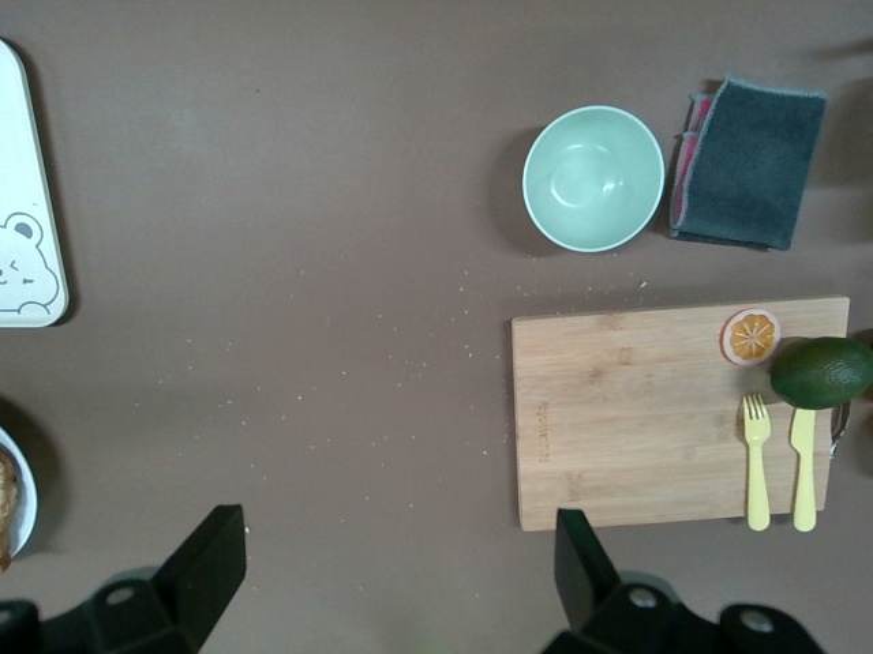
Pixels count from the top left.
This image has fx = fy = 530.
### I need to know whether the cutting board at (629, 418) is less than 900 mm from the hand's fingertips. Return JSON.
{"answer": true}

